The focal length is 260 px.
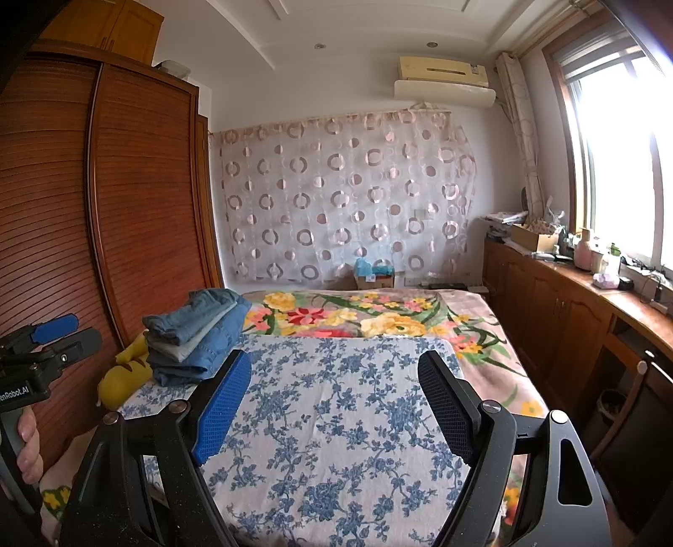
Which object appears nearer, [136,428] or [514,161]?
[136,428]

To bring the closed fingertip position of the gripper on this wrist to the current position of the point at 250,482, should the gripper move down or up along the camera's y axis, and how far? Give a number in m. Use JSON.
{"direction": "down", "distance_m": 0.206}

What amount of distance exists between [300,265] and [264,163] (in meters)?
0.96

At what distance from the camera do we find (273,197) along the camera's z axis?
83.45 inches

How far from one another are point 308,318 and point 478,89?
205.5 centimetres

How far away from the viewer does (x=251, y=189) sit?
2.12m

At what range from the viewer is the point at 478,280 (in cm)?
201.8

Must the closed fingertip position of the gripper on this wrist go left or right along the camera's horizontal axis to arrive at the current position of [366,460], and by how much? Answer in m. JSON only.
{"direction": "right", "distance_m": 0.040}

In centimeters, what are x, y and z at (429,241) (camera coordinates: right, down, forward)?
(75.5, -38.6, 201.1)

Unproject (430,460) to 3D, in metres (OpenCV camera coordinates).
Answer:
(0.123, 0.220, 0.275)

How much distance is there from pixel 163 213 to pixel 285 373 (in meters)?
1.07

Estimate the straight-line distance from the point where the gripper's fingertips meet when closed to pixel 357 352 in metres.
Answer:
0.42

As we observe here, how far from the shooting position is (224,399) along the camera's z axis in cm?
8.9

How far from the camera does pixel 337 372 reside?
0.48m

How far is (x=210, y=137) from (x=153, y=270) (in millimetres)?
1716

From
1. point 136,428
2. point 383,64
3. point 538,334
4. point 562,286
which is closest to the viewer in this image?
point 136,428

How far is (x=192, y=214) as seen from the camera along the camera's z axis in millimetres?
1268

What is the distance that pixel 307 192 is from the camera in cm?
206.8

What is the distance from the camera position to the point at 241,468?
0.908 feet

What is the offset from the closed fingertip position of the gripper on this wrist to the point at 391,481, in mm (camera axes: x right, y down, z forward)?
(67, 195, 124)

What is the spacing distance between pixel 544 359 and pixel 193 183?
2220 millimetres

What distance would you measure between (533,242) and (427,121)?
4.026 ft

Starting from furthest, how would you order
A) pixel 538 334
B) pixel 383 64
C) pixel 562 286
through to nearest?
pixel 383 64 → pixel 538 334 → pixel 562 286

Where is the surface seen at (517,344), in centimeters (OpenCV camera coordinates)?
(121.5, 36.7, 142.8)

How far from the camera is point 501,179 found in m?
1.74

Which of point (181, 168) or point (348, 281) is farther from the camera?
point (348, 281)

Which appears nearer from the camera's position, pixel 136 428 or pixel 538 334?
pixel 136 428
